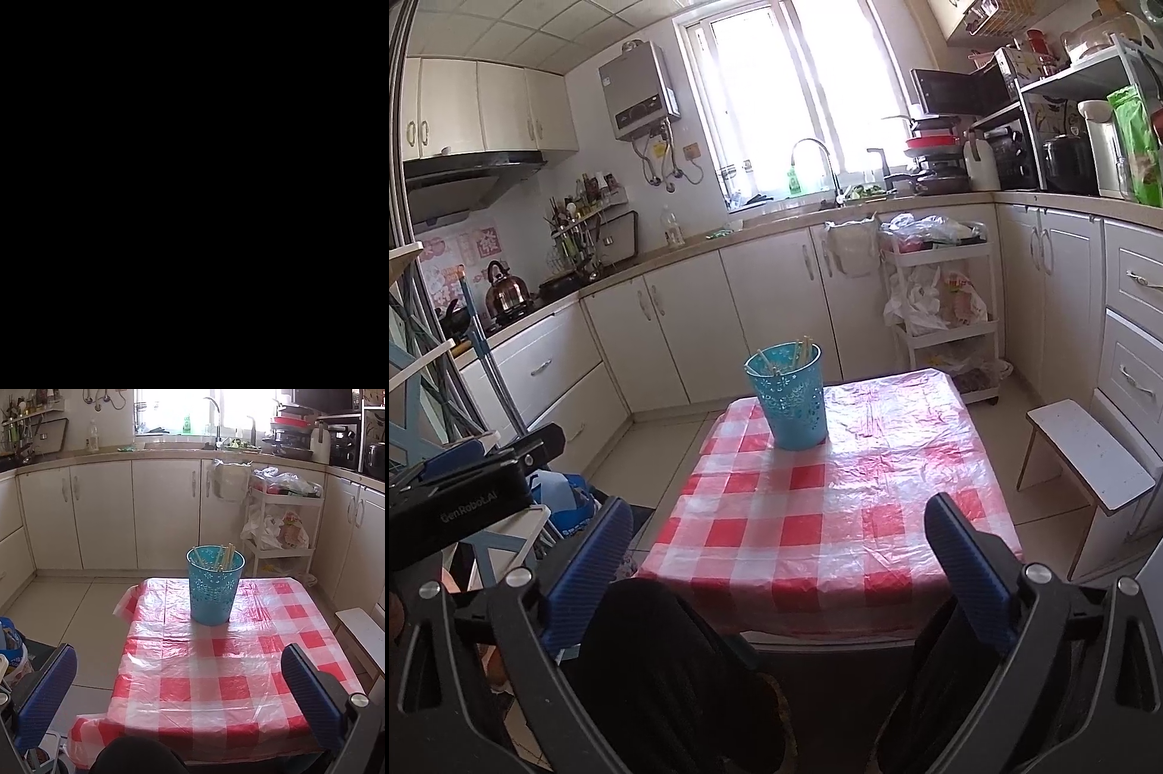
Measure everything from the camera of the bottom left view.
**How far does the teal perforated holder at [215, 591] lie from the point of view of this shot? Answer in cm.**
54.5 cm

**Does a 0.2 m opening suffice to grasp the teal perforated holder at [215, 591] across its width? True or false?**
True

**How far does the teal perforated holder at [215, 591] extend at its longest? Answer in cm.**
19.9 cm

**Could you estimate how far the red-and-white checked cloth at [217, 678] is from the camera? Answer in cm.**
46.1 cm

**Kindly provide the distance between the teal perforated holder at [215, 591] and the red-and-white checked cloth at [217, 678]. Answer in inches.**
7.3 in

